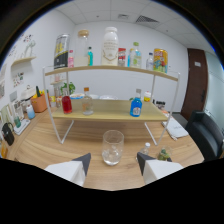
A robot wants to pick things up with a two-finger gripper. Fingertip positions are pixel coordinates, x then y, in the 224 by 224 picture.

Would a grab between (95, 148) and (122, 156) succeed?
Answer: No

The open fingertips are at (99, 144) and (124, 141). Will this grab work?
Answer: Yes

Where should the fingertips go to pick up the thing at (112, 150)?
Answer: [[100, 142], [126, 144]]

